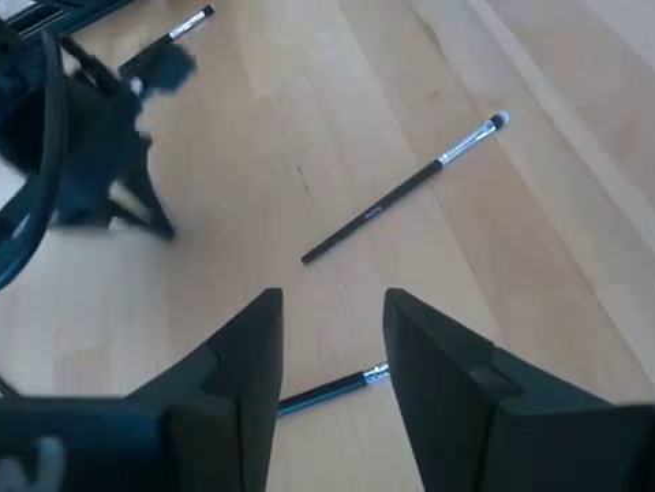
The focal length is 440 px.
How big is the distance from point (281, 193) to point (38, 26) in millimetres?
438

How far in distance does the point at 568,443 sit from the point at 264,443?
0.054 m

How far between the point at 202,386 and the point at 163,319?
0.251 meters

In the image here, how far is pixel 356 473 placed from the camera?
0.717 feet

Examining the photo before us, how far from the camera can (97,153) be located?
0.715 ft

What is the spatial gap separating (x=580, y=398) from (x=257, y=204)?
268mm

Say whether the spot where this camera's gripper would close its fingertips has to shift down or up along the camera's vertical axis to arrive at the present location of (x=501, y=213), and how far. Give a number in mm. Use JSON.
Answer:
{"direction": "up", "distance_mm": 37}

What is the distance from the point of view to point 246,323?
84 mm

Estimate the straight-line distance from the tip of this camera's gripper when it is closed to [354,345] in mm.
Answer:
144

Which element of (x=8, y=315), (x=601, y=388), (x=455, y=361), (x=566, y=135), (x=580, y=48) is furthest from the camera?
(x=8, y=315)

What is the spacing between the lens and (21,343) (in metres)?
0.317

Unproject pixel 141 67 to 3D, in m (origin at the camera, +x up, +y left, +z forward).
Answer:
(0.111, 0.116, 0.268)

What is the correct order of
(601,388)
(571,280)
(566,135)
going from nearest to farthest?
1. (601,388)
2. (571,280)
3. (566,135)

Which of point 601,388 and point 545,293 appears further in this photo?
point 545,293

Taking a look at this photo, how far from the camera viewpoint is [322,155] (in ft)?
1.039

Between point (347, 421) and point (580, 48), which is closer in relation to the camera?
point (347, 421)

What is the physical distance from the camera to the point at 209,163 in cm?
34.6

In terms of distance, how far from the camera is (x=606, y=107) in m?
0.271

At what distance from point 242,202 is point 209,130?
8.7 centimetres

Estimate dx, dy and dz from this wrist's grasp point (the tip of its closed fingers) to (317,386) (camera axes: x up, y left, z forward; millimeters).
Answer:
(-57, 8, 133)

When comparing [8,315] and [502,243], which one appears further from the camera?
[8,315]

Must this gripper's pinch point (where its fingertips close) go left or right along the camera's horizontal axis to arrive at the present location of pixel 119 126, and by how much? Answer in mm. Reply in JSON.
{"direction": "left", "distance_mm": 109}

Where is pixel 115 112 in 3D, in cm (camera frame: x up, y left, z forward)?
(6.7, 10.7, 21.5)

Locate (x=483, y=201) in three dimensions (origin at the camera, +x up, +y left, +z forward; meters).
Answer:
(0.026, -0.090, 0.266)

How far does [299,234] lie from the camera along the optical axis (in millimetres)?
291

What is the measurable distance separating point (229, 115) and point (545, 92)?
23.0 cm

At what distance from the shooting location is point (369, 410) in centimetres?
23.0
